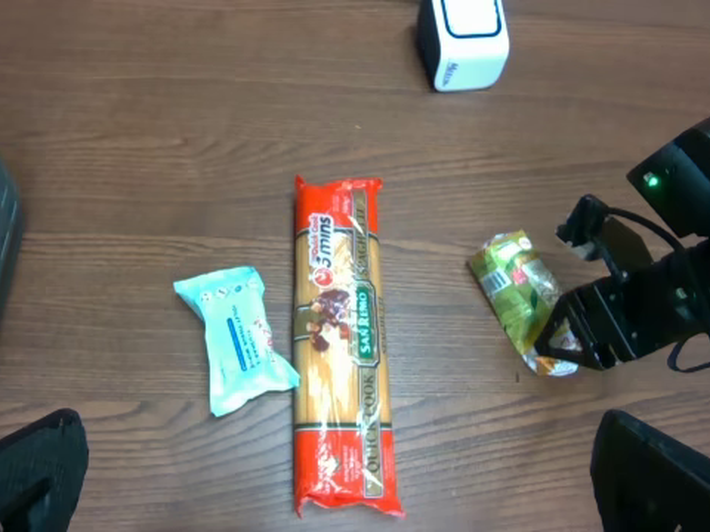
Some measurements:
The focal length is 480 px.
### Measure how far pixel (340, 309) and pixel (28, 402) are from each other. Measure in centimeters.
approx. 27.6 centimeters

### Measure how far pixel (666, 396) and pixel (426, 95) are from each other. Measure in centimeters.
approx. 42.3 centimeters

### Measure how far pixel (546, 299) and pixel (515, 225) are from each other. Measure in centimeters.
approx. 10.7 centimeters

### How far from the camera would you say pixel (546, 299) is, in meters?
approx. 0.469 meters

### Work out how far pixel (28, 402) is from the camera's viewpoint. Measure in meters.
approx. 0.388 meters

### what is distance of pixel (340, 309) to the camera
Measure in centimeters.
approx. 43.2 centimeters

